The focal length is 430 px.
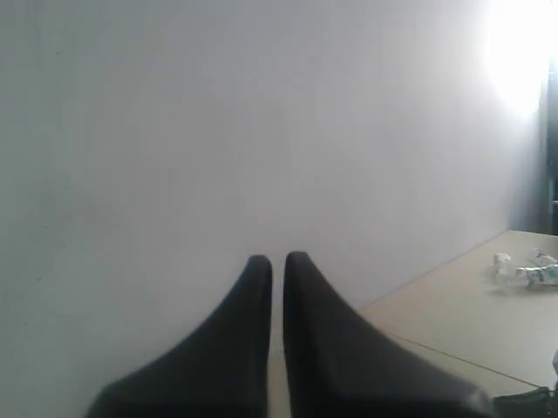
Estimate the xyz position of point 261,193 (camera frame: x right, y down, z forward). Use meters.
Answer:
(-0.036, 0.009, 0.947)

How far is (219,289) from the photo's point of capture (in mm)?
908

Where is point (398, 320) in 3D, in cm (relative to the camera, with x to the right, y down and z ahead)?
(33.6, 36.1, 119.4)

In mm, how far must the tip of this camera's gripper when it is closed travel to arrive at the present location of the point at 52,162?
653

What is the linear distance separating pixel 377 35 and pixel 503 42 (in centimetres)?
78.2

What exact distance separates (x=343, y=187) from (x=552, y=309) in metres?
0.681

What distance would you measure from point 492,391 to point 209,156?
737 millimetres

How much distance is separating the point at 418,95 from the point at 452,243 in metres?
0.599

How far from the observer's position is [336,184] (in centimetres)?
111.0

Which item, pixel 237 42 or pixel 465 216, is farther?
pixel 465 216

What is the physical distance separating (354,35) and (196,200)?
593 mm

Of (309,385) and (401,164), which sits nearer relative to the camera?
(309,385)

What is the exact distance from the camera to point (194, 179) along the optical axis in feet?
2.731

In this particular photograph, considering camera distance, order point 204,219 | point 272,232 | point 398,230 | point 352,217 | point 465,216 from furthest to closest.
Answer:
1. point 465,216
2. point 398,230
3. point 352,217
4. point 272,232
5. point 204,219

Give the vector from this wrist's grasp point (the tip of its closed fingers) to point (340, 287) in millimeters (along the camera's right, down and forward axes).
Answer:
(172, 239, 1066)

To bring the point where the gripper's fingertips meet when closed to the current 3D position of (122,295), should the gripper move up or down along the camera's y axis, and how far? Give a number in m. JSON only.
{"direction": "down", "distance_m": 0.157}

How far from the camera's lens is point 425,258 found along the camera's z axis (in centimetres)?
146.8

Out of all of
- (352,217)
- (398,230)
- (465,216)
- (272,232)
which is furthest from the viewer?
(465,216)

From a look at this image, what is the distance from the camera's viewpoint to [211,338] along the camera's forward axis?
0.240 ft

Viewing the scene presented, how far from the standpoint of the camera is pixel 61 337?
2.336 feet

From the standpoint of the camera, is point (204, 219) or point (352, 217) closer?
point (204, 219)

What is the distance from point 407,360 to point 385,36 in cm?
121.7

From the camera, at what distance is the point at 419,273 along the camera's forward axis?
4.787 feet

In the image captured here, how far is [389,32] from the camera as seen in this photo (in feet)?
3.862

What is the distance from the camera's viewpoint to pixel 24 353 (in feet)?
2.229

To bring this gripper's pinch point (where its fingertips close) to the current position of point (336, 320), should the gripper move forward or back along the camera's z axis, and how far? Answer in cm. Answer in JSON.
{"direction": "back", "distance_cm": 3.9}

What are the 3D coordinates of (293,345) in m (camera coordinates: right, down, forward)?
(0.004, 0.035, 0.096)
